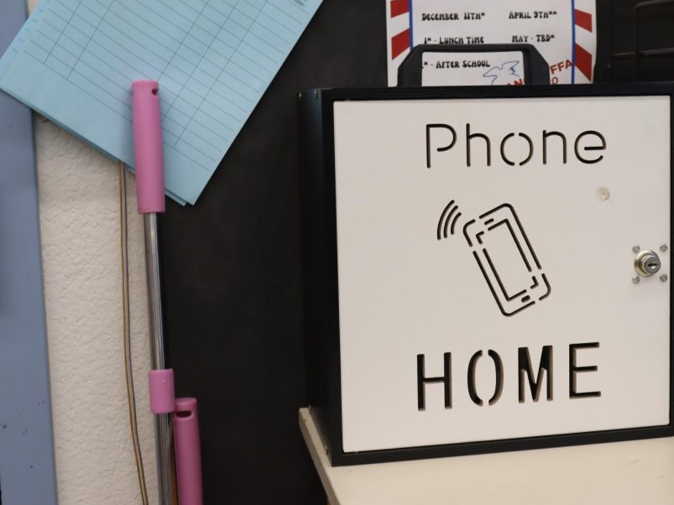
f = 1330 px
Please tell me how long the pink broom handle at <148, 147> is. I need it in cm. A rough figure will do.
~12 cm

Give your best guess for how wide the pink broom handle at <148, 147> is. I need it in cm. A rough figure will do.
~3 cm

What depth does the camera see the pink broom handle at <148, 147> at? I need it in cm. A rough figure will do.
~116 cm

